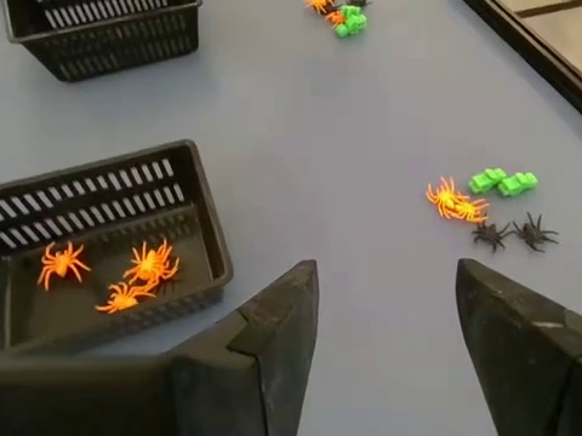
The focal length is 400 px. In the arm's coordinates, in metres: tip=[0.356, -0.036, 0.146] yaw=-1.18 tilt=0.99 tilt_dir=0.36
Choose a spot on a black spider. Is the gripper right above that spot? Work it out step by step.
Black spider: at (535, 236)
Where the gripper would land: (357, 401)
Gap right in the image ≈ 0.138 m
Gap up in the image ≈ 0.117 m
Image right, in the arm's axes = (cos(yaw), sin(yaw)) = (cos(-1.18), sin(-1.18)) = (0.381, -0.925)
Image up, in the arm's axes = (-sin(yaw), cos(yaw)) = (0.925, 0.381)
Move = gap right · image right + gap up · image up = 0.138 · (0.381, -0.925) + 0.117 · (0.925, 0.381) = (0.161, -0.083) m
Goal = tip + move = (0.356, -0.036) + (0.161, -0.083) = (0.517, -0.119) m
Length of the move = √(0.161² + (-0.083)²) = 0.181 m
Lined up (within 0.02 m)? 0.181 ≥ 0.02, so no
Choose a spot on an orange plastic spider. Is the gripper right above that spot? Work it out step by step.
Orange plastic spider: at (152, 270)
Where the gripper would land: (357, 401)
Gap right in the image ≈ -0.136 m
Gap up in the image ≈ 0.075 m
Image right, in the arm's axes = (cos(yaw), sin(yaw)) = (cos(-1.18), sin(-1.18)) = (0.381, -0.925)
Image up, in the arm's axes = (-sin(yaw), cos(yaw)) = (0.925, 0.381)
Move = gap right · image right + gap up · image up = -0.136 · (0.381, -0.925) + 0.075 · (0.925, 0.381) = (0.018, 0.154) m
Goal = tip + move = (0.356, -0.036) + (0.018, 0.154) = (0.374, 0.118) m
Length of the move = √(0.018² + 0.154²) = 0.155 m
Lined up (within 0.02 m)? 0.155 ≥ 0.02, so no
